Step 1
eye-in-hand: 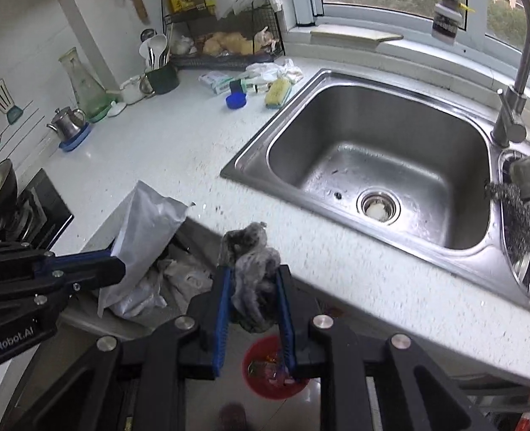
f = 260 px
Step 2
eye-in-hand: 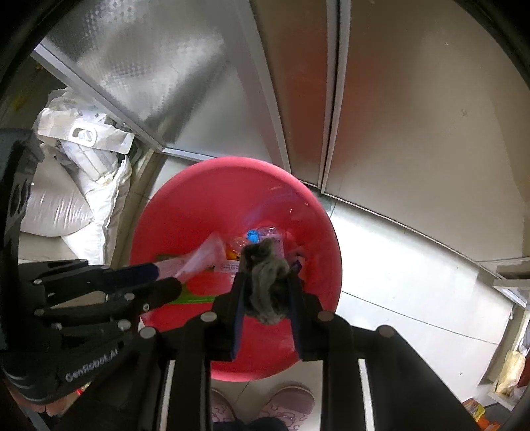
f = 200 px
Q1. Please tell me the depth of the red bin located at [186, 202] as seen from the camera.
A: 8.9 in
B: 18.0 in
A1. A

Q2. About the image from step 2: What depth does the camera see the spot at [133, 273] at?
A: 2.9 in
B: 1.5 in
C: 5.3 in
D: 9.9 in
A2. C

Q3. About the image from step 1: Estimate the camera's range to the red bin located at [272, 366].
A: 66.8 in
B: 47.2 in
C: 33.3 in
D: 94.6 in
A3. C

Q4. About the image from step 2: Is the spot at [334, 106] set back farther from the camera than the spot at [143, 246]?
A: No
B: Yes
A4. A

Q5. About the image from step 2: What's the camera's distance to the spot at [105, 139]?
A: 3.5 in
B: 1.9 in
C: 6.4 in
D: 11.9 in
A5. D

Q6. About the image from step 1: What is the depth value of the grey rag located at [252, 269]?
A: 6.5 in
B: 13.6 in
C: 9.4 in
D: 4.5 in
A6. D

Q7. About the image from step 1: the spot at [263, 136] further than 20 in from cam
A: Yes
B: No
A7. B

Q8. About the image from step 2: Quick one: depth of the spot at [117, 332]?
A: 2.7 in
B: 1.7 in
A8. A

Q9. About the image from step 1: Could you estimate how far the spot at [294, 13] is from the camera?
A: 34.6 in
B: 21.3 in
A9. B

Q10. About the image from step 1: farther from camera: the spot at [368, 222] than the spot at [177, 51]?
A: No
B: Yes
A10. A

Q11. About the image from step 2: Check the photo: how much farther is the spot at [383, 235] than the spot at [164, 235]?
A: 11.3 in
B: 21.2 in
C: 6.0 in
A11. C

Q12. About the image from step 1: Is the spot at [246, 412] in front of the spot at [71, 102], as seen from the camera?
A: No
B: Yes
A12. A

